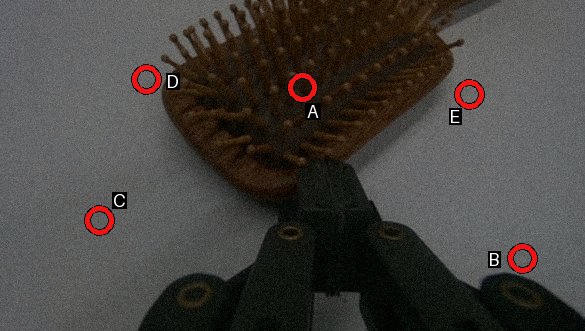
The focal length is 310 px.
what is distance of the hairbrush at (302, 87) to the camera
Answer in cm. 11.1 centimeters.
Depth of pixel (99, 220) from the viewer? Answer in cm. 11.3 centimeters.
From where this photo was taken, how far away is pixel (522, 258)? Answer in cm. 11.2 centimeters.
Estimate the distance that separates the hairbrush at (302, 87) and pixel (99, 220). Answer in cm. 9.0 centimeters.
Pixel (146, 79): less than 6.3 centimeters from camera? No.
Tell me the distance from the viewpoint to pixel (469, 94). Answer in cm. 15.5 centimeters.
